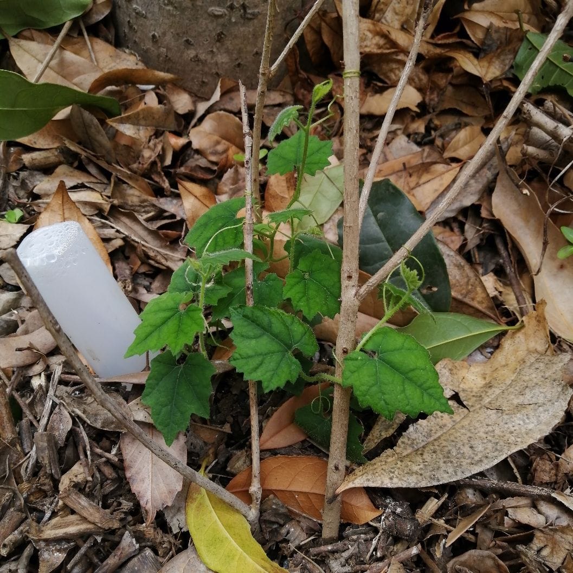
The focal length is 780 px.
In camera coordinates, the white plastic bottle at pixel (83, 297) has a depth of 593 mm.
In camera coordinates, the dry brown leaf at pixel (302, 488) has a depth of 583 mm.
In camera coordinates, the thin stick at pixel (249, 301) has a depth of 578 mm.
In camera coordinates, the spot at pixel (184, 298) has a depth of 560 mm.
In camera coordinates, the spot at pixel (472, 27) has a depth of 817 mm.
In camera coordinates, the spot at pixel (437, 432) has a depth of 594 mm.
